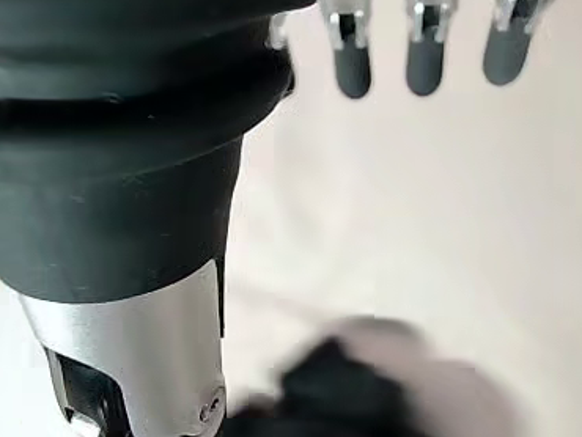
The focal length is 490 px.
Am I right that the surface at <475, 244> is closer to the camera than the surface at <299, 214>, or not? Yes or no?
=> yes
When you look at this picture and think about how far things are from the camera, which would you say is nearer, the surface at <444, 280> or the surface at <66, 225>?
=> Should be the surface at <66, 225>.
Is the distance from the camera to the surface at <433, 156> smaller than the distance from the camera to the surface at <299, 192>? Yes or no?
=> yes
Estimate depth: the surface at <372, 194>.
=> Roughly 330 mm.
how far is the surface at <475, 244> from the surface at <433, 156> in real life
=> It comes to 61 mm.
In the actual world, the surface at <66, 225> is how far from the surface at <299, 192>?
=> Somewhere around 326 mm.
